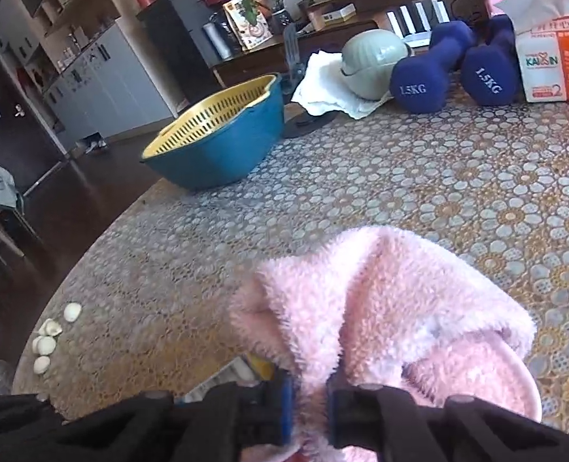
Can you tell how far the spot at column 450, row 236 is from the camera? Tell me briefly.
10.5 inches.
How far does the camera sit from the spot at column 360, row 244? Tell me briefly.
Roughly 6.3 inches.
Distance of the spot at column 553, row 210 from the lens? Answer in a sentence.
I'd say 9.4 inches.
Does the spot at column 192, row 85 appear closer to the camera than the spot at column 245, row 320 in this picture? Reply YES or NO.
NO.
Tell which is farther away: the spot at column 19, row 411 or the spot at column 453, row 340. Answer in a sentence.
That's the spot at column 19, row 411.
